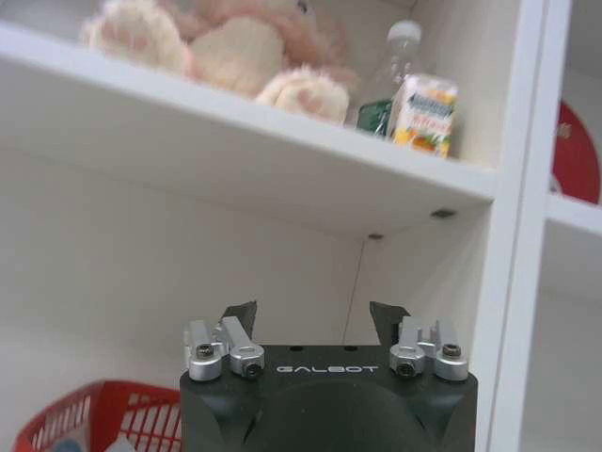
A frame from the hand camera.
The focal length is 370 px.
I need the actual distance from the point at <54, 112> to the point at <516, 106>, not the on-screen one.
30.7 cm
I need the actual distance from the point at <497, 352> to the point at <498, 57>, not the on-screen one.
20.0 cm
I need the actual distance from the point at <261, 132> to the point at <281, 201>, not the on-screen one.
14.4 cm
